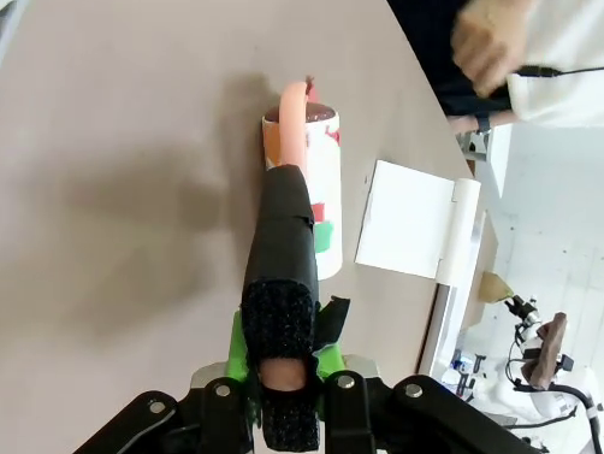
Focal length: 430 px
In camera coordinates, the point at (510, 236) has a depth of 3.925 m.
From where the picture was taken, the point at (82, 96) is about 0.152 m away.
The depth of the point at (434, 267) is 0.422 m.
